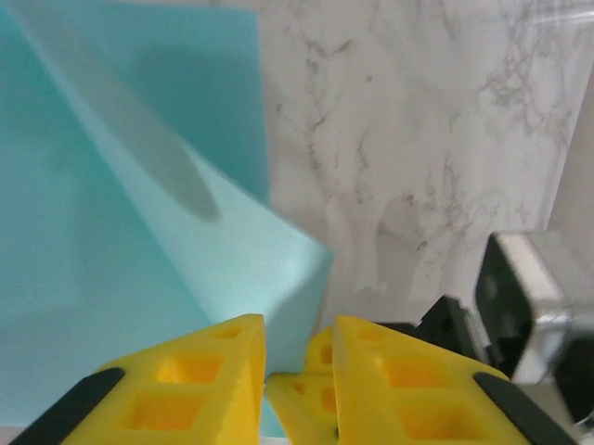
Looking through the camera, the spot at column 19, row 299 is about 0.092 m away.
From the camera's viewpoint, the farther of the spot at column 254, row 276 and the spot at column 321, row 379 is the spot at column 321, row 379.
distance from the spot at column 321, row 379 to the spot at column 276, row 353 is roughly 0.022 m
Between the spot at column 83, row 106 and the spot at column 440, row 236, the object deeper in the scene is the spot at column 440, row 236.
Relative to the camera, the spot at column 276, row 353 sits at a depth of 0.148 m.
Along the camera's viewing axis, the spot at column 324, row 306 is 0.186 m out.
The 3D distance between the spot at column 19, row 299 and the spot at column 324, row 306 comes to 0.129 m.
